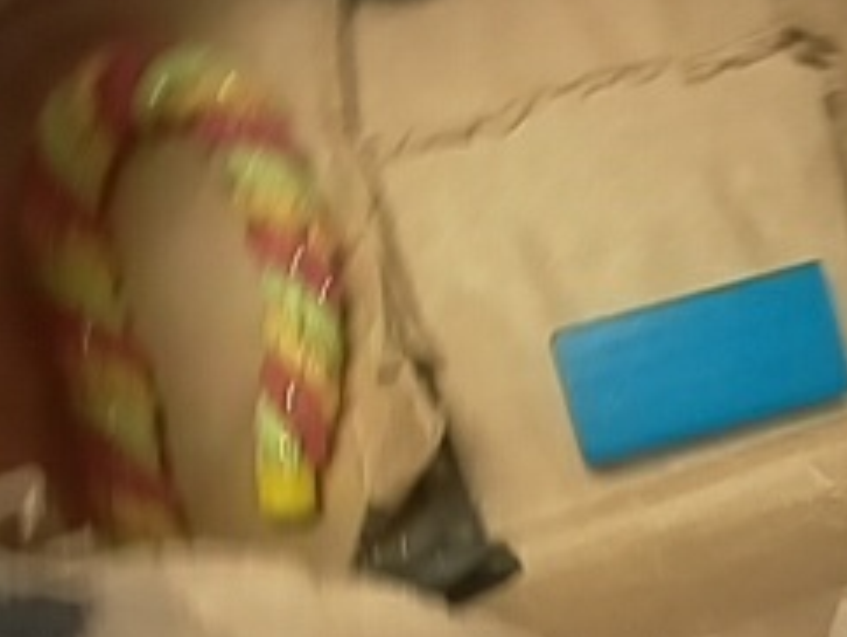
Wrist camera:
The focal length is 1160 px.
Is the blue block @ column 719, row 362 narrow enough to fit between the fingers when they open to 3 in? Answer: yes
In which direction, left or right, would the blue block @ column 719, row 362 need to slide to be horizontally centred in this wrist-camera image? Answer: left
